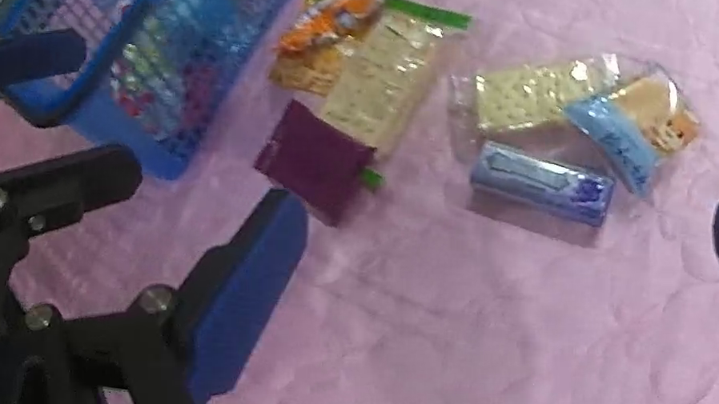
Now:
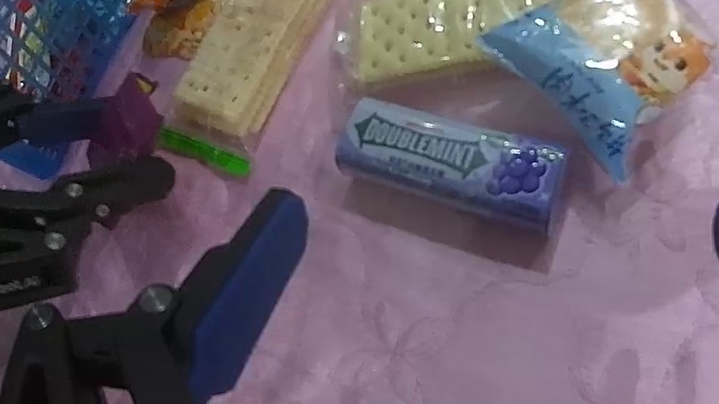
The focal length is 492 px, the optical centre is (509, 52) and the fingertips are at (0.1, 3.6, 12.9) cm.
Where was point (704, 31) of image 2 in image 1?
[694, 114]
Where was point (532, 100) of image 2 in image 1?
[591, 148]
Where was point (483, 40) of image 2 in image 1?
[564, 110]
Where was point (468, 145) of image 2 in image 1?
[559, 174]
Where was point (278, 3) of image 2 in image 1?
[403, 63]
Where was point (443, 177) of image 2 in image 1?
[543, 191]
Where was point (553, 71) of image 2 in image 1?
[609, 134]
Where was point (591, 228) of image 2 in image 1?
[622, 224]
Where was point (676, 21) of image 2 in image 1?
[678, 107]
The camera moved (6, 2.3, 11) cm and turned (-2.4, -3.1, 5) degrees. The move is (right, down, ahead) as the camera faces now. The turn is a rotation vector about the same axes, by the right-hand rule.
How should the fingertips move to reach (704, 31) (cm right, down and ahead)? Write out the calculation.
Match in image 1: (694, 114)
Lens distortion: too large to triangulate
Depth ≈ 17.3 cm
Right of the camera ≈ 7.2 cm
Down from the camera ≈ -0.8 cm
Offset = (right, down, depth) - fingertips = (7.2, -0.8, 17.3) - (0.1, 3.6, 12.9) = (7.1, -4.4, 4.4) cm
Between the fingers? no
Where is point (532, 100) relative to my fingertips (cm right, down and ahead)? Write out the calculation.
Match in image 1: (591, 148)
Lens distortion: small
With the camera's turn undone = (591, 148) rotated by (2.4, 3.1, -5) degrees = (625, 119)
Disparity in x = 625 - 532 = 93 px
Pixels from centre = 625 - 509 = 116 px
Depth = (focal length · move right - pixels from centre · move ahead) / disparity = (492 · 6 - 116 · 11) / 93 = (2952 - 1276) / 93 = 1676 / 93 = 18.0 cm
Right of the camera = (x - centre x) · depth / focal length = (532 - 509) · 18.0 / 492 = 0.8 cm
Down from the camera = (y - centre y) · depth / focal length = (100 - 52) · 18.0 / 492 = 1.8 cm
Offset = (right, down, depth) - fingertips = (0.8, 1.8, 18.0) - (0.1, 3.6, 12.9) = (0.7, -1.8, 5.1) cm
Between the fingers? no
